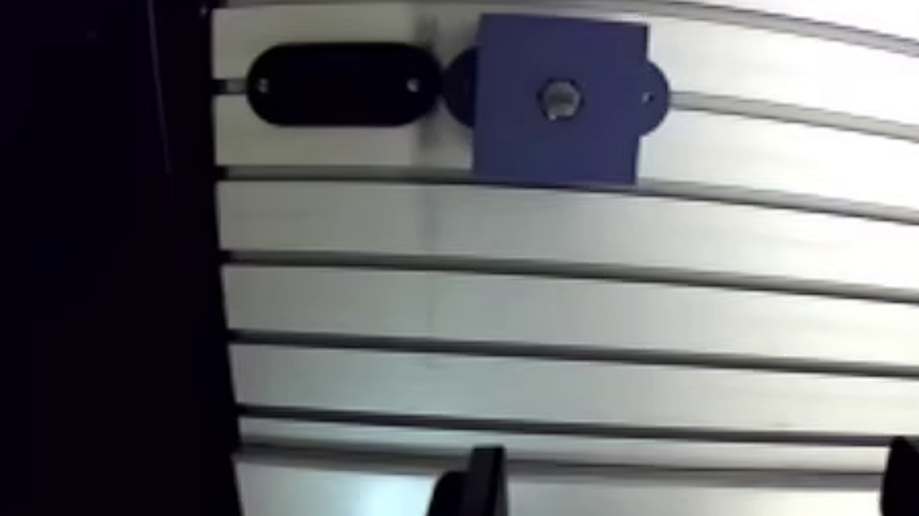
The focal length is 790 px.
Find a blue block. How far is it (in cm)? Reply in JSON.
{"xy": [588, 140], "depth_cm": 34.1}
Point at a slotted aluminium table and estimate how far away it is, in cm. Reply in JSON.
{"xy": [721, 347], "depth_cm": 45.8}
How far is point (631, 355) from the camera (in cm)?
46.4
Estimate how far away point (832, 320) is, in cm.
45.4
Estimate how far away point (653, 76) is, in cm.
38.6
